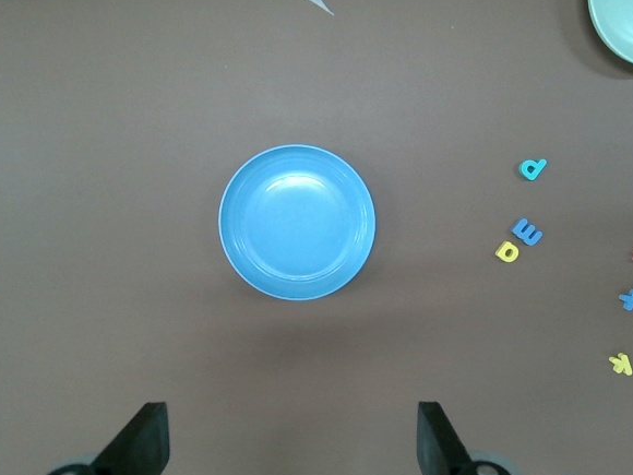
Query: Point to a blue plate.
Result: (298, 223)
